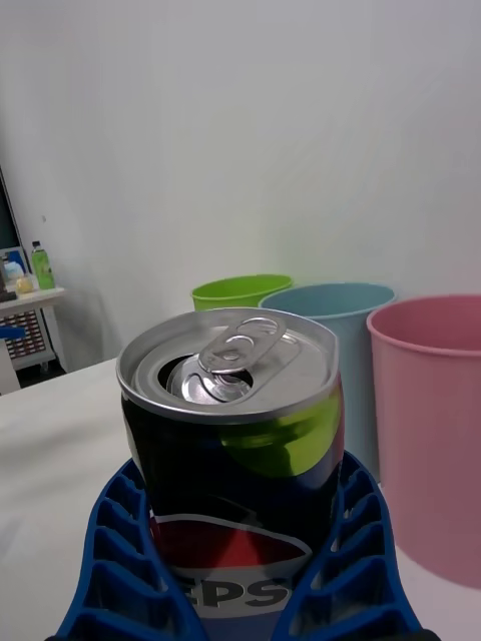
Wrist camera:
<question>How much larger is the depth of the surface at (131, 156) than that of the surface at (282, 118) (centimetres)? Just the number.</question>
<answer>46.7</answer>
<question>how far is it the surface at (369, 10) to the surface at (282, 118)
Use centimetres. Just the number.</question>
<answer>17.9</answer>
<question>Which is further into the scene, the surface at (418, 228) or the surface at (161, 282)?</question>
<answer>surface at (161, 282)</answer>
